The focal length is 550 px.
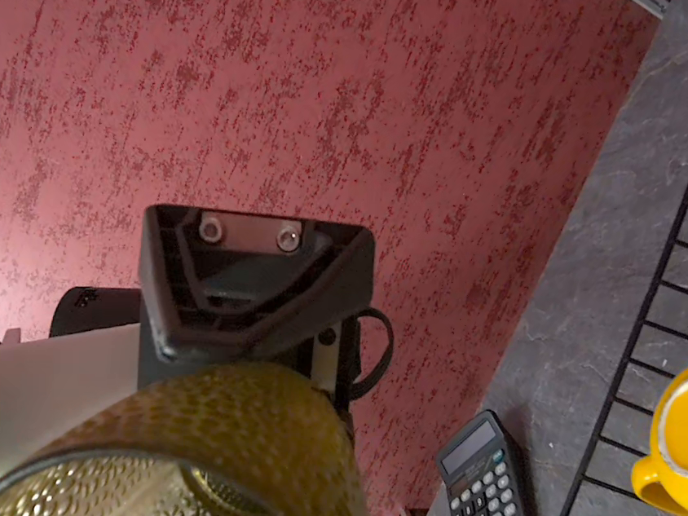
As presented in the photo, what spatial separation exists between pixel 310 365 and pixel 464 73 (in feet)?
1.925

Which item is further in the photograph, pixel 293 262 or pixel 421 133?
pixel 421 133

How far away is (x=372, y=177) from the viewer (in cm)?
69.9

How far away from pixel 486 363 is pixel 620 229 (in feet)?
0.898

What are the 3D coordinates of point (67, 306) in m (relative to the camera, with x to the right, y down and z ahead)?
(-0.123, 0.021, 0.245)

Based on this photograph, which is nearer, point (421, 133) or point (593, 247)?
point (593, 247)

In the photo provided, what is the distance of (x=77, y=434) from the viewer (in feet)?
0.299

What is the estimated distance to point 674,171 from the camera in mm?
534

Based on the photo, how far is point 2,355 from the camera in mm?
166

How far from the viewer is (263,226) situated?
0.157 m

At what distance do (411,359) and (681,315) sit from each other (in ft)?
1.189

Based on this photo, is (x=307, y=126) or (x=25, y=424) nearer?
(x=25, y=424)

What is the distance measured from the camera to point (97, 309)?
0.246 meters

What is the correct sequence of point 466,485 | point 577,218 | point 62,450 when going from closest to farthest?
point 62,450 < point 466,485 < point 577,218

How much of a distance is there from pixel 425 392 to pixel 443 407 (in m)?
0.039

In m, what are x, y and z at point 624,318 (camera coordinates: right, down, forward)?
(0.270, 0.055, 0.517)

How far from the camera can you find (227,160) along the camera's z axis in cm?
66.8

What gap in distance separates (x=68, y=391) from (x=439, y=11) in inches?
24.50

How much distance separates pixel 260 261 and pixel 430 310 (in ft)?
2.011

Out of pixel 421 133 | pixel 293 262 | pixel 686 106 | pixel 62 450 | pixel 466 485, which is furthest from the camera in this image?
pixel 421 133

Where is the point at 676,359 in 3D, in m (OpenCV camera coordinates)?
(0.278, 0.080, 0.445)

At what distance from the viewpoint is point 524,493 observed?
54.2 centimetres

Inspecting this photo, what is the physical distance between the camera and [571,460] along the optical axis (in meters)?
0.511
